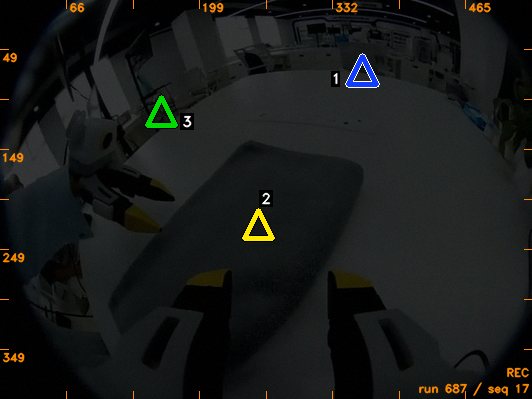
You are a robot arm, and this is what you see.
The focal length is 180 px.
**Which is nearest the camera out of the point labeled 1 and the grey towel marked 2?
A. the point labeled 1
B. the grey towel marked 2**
B.

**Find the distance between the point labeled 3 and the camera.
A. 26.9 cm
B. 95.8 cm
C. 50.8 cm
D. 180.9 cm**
D.

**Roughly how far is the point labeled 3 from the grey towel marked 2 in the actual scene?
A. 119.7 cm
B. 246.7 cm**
B.

